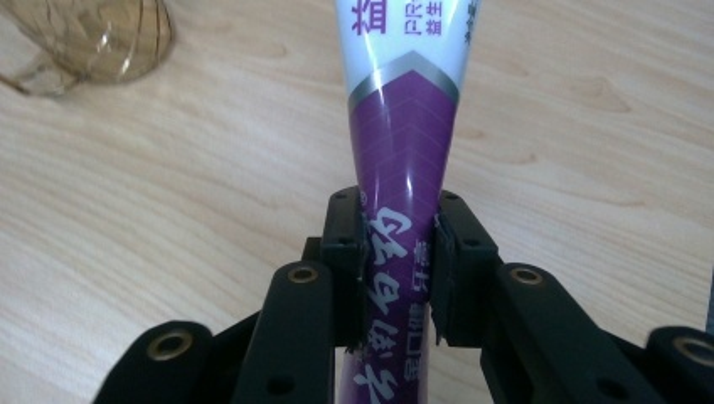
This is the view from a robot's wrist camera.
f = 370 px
> how far away is the toothpaste tube at (404, 127) from the camera in this shot
8.1 centimetres.
> The point at (529, 17) — depth?
25.6 centimetres.
> Let me know the depth of the table at (169, 234).
18.9 centimetres.
> how much further is the point at (223, 223) than the point at (384, 359) from the cam
10.6 centimetres.
> Which sits further from the lens, the point at (460, 110) or the point at (622, 315)?
The point at (460, 110).
